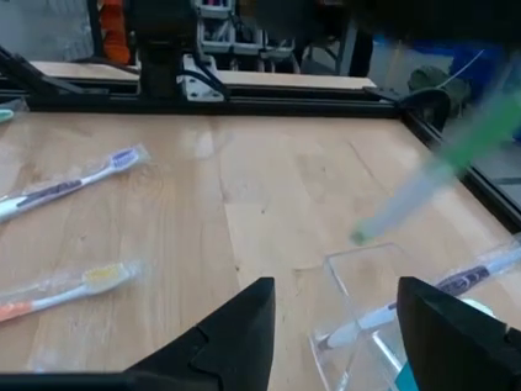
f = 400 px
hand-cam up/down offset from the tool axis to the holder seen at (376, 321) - Down: 8.8 centimeters
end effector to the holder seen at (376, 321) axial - 11.5 centimeters
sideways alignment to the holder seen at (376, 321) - Right: 3.8 centimeters
